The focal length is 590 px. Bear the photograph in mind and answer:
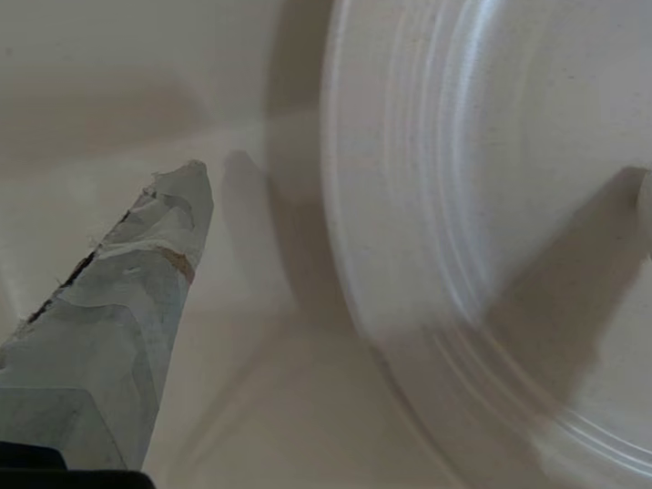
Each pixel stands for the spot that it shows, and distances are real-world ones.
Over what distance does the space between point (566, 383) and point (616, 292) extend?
2.4 cm

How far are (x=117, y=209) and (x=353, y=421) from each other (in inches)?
3.01

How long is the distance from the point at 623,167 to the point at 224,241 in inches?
3.63

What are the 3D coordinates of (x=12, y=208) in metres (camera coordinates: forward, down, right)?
(0.145, -0.008, -0.073)

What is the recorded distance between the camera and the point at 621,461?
0.130m

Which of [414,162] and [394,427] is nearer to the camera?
[414,162]

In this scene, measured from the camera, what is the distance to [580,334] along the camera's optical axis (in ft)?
0.432

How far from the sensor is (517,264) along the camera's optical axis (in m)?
0.129

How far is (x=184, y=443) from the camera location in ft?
0.510

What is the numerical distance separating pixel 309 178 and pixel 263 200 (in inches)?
0.46

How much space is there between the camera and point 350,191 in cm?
11.6

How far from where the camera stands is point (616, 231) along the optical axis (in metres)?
0.127

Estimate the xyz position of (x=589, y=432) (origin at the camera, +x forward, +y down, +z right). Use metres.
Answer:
(0.132, 0.043, 0.060)

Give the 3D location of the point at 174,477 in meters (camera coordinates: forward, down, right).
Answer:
(0.158, 0.060, -0.038)

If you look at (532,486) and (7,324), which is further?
(7,324)

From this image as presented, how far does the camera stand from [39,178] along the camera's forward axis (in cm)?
14.2

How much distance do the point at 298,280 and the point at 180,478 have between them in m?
0.062

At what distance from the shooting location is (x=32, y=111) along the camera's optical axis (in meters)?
0.138

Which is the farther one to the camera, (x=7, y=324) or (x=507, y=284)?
(x=7, y=324)

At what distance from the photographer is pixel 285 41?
0.129 metres
